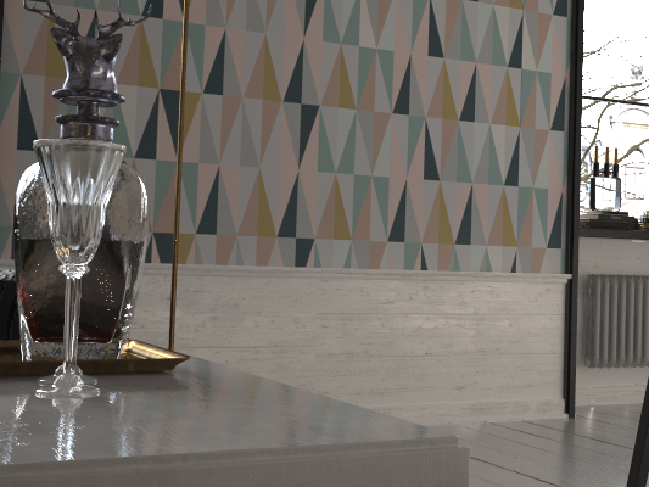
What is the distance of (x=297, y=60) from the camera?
3.95 metres

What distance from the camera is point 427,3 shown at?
4.17 metres

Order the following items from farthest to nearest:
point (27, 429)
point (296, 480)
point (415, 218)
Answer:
point (415, 218) → point (27, 429) → point (296, 480)

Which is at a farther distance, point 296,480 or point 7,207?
point 7,207

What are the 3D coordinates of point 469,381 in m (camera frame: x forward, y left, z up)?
(4.25, -0.57, -0.55)

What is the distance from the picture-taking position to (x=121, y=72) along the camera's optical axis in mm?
3680

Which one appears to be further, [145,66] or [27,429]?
[145,66]

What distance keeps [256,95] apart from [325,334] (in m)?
0.91

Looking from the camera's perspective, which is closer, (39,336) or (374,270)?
(39,336)

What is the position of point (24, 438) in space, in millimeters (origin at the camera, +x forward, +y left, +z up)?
(758, 202, -132)

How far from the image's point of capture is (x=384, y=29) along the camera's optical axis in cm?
409

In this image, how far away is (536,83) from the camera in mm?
4391

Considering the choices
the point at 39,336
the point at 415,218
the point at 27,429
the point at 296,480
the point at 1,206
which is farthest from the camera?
the point at 415,218

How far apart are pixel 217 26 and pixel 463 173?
3.71 ft

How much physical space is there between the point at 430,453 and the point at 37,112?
3015 mm

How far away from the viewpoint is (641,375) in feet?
16.4

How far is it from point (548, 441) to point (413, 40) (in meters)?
1.60

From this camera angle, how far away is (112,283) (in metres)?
1.20

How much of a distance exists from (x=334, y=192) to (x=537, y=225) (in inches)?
36.7

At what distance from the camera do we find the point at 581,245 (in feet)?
15.9

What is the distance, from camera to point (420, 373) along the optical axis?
4.16 meters

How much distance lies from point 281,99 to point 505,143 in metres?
0.99

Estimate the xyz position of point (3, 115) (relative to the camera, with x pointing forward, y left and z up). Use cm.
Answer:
(353, 102, 41)
